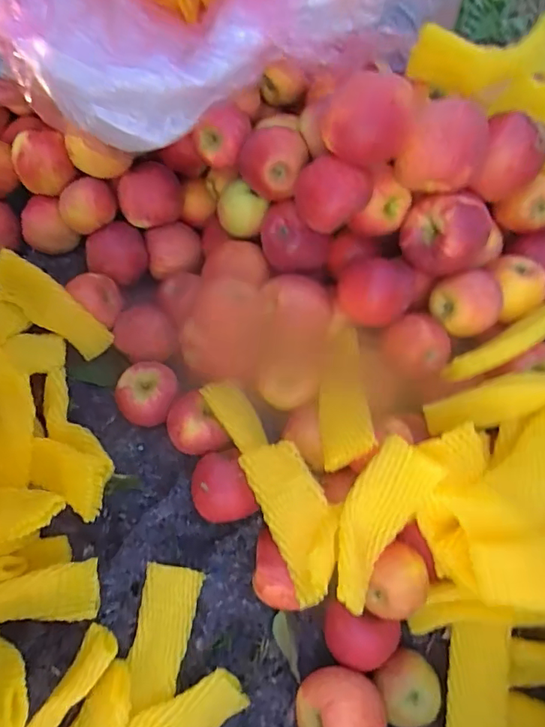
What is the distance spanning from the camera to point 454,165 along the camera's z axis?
19.55 inches

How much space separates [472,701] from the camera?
48.0 centimetres

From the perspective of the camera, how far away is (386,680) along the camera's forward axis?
0.500m

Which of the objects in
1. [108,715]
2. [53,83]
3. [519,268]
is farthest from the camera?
[519,268]

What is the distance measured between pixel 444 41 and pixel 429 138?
10.9 cm

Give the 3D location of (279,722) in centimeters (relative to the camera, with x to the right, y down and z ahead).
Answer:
(0.7, 35.6, 50.3)

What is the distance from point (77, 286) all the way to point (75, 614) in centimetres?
36.7

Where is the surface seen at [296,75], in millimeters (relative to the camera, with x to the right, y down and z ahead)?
(27, -331, 583)

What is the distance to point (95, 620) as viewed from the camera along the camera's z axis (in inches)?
20.20

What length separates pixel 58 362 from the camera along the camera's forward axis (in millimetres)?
584

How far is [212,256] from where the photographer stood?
0.609 metres

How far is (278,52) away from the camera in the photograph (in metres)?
0.549

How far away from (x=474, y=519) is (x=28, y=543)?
44.7 centimetres

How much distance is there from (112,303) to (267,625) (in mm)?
421

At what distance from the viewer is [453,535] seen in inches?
18.75

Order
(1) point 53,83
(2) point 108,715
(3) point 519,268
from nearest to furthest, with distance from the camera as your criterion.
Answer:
(2) point 108,715 < (1) point 53,83 < (3) point 519,268

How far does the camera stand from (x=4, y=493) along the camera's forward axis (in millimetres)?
533

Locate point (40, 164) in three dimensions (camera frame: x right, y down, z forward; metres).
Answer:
(-0.284, -0.243, 0.621)

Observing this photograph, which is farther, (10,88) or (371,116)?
(10,88)

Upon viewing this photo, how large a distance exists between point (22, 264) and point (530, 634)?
0.672 meters

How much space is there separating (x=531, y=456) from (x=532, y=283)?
0.202 meters

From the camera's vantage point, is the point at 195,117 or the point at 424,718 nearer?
the point at 424,718

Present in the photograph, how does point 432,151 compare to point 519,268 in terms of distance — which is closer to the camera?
point 432,151
